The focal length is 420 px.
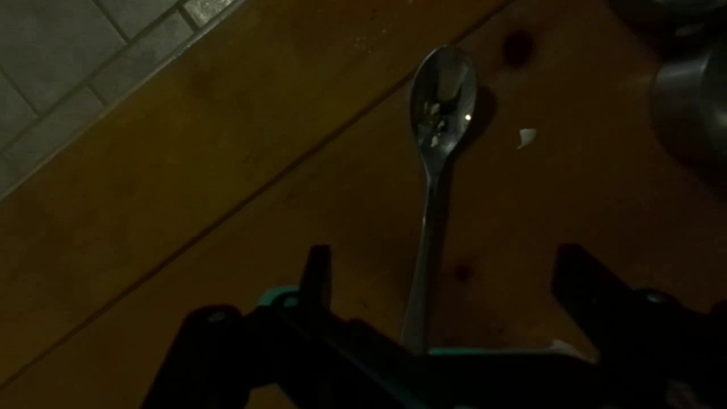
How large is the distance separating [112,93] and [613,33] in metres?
1.169

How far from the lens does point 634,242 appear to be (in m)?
0.230

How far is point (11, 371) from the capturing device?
25.0 cm

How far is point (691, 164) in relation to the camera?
223 mm

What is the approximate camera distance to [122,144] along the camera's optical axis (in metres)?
0.226

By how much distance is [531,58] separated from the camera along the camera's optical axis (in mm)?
214

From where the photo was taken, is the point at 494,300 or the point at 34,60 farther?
the point at 34,60

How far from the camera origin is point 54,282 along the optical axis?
24.0 centimetres

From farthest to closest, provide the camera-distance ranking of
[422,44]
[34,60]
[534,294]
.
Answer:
[34,60] → [534,294] → [422,44]

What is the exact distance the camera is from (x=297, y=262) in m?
0.233

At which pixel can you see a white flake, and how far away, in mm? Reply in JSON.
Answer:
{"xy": [526, 137], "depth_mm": 221}

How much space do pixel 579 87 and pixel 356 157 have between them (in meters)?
0.121

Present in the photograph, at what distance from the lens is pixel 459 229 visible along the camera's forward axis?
0.229m

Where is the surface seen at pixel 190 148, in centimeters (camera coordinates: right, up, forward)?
(-9.5, 3.2, 22.4)

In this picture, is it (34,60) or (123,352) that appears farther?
(34,60)

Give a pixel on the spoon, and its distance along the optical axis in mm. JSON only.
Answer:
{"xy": [430, 190], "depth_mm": 224}

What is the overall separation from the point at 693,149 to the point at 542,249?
3.42 inches

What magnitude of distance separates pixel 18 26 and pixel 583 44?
52.77 inches

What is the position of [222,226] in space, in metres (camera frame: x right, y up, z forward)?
(-0.080, -0.010, 0.231)
